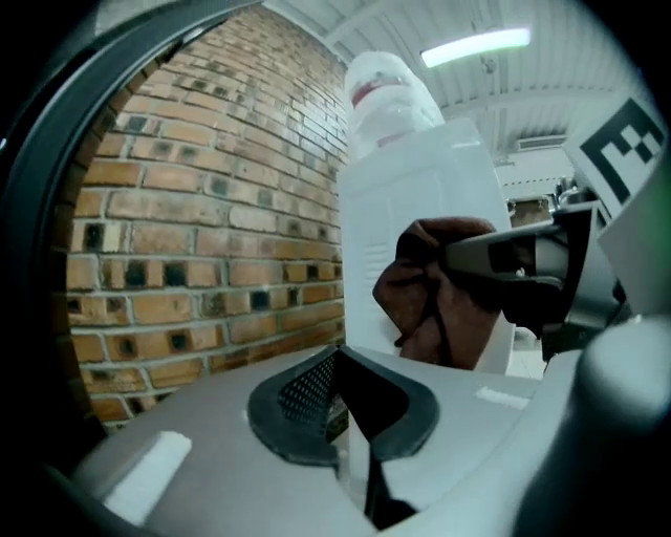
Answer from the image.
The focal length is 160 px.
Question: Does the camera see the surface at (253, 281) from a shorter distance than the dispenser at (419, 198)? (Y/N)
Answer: N

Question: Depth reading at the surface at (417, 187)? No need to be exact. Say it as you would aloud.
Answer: twenty-one centimetres

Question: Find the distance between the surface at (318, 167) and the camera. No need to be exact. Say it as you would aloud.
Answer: forty-nine centimetres

